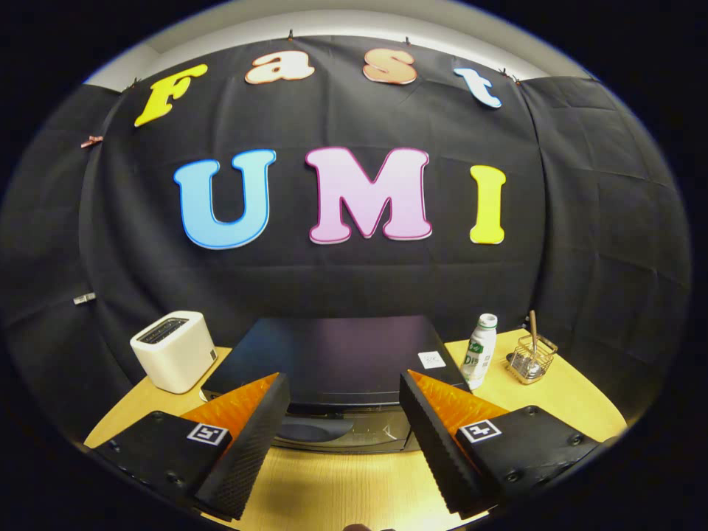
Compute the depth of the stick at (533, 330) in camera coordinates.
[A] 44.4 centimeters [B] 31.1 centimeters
[A]
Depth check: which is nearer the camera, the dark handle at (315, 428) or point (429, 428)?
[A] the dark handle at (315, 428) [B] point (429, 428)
[B]
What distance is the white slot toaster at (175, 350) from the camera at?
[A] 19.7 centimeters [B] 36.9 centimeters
[B]
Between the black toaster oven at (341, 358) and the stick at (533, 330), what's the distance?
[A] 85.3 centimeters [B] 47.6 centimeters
[B]
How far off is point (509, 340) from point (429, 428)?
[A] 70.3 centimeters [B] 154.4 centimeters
[A]
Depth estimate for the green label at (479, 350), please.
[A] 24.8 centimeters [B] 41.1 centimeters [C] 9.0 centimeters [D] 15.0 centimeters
[B]
